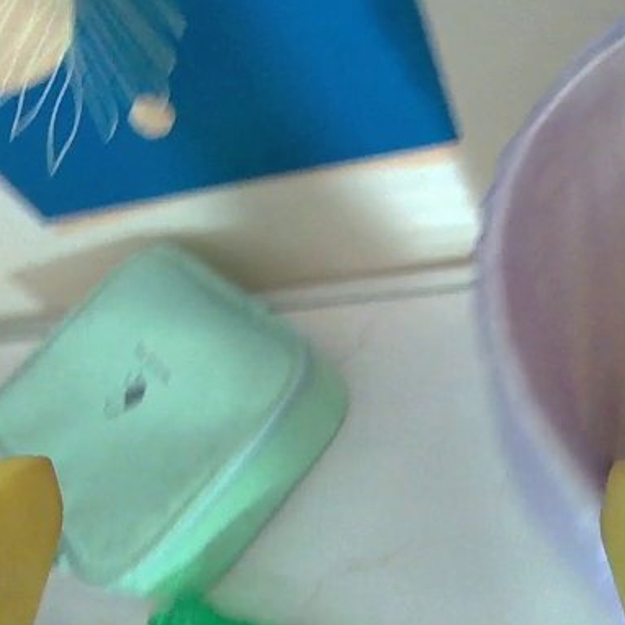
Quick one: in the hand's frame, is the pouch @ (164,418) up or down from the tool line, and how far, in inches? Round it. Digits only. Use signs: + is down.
10
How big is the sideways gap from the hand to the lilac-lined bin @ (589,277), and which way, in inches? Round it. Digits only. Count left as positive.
-5
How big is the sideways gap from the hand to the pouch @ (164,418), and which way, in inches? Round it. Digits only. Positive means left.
5
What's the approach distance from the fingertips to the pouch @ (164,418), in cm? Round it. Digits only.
31
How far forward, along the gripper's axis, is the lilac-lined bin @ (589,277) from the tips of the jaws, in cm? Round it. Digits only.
19
